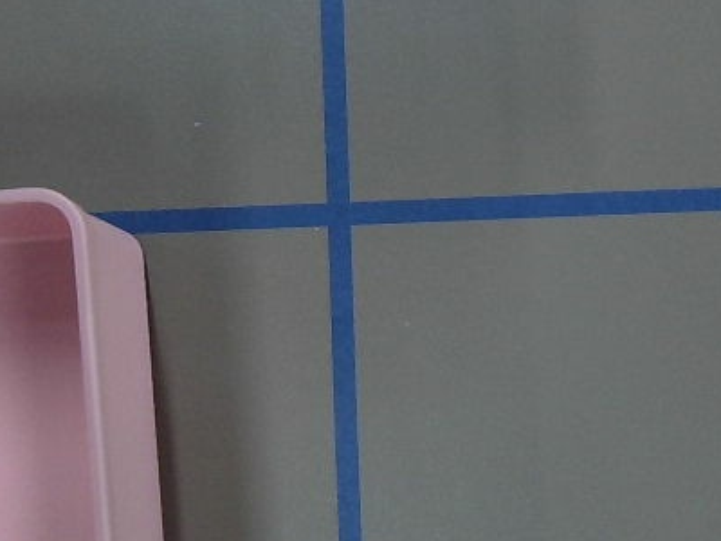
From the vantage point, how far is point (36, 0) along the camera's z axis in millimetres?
365

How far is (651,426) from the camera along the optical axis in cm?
36.8

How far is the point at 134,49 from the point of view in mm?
365

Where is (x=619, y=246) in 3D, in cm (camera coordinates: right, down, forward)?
(11.4, -1.1, 36.6)

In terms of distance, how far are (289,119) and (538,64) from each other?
0.367 feet

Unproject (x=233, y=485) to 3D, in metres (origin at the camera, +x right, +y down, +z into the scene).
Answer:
(-0.056, 0.095, 0.368)

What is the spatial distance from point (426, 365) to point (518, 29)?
0.153 meters

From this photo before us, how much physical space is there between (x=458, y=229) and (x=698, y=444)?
143mm

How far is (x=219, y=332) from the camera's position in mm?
367

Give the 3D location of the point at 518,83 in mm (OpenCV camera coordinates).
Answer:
(69, -82, 365)

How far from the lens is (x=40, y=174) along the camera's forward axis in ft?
1.201

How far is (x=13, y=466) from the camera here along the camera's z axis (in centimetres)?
36.5

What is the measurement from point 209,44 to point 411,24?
89 millimetres

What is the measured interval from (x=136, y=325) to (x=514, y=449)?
17.1 centimetres

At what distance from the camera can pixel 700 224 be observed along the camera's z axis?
1.200ft

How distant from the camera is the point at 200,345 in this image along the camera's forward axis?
1.205 feet

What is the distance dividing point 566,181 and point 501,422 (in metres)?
0.110

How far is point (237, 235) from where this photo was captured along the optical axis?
1.202 ft
